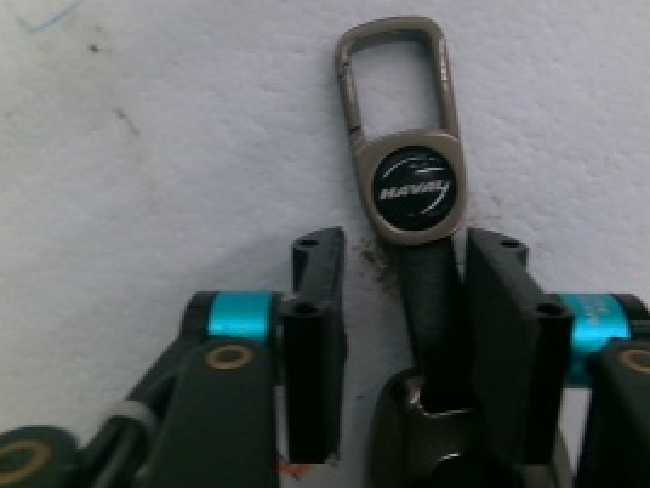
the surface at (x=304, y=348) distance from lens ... 70 millimeters
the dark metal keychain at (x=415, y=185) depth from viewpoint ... 100 millimeters
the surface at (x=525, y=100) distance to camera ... 105 millimeters
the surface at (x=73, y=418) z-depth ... 116 millimeters
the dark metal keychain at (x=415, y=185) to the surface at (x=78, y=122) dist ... 69 millimeters
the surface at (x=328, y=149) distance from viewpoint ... 108 millimeters
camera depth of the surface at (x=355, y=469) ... 114 millimeters
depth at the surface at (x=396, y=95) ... 106 millimeters
